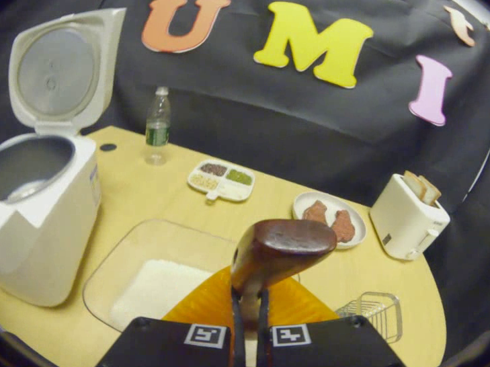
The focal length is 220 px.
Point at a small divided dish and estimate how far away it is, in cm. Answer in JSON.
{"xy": [223, 179], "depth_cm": 55.4}
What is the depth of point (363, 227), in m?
0.477
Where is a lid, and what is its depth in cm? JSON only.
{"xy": [83, 70], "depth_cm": 21.4}
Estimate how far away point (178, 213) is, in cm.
42.0
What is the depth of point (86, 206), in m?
0.258
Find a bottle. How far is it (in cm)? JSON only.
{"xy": [160, 109], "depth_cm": 47.4}
